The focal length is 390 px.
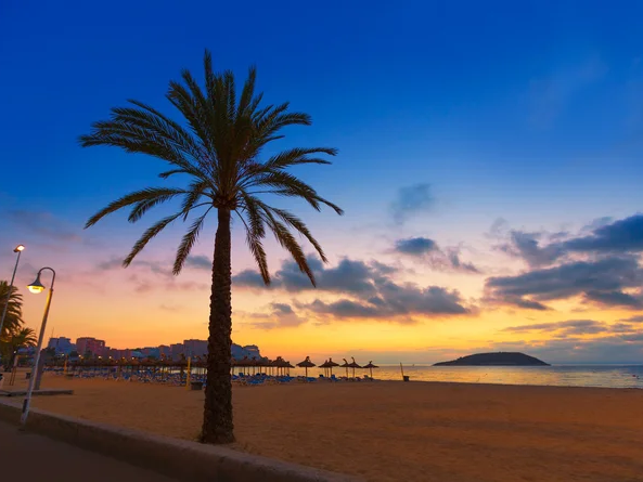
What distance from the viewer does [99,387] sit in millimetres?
30814

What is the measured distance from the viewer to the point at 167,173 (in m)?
11.6

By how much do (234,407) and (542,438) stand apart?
42.9 feet

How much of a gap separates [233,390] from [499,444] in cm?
2411

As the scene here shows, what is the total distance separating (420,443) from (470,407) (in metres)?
9.57

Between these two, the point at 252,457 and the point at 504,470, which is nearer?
the point at 252,457

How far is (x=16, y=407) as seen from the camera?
37.8ft

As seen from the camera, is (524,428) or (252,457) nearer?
(252,457)

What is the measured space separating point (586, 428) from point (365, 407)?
8.88 meters

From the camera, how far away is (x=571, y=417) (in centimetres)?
1576

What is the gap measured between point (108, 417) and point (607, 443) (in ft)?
53.1

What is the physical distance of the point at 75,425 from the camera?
8711mm

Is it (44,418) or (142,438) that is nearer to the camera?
(142,438)

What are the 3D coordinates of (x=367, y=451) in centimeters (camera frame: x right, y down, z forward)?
(111, 517, 955)

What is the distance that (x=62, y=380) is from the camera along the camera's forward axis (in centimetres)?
3904

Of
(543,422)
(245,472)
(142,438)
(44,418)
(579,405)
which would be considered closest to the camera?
(245,472)

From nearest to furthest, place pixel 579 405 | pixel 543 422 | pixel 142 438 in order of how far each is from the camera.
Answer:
pixel 142 438 < pixel 543 422 < pixel 579 405

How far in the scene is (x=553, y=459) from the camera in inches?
357

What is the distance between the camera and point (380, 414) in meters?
16.4

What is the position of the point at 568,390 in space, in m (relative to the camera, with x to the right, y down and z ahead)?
(20.06, 12.13, 31.60)

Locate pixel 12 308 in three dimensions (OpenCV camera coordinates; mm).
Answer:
(-34537, 7481, 43154)

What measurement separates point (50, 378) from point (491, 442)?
49242mm

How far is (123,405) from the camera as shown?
18382 millimetres
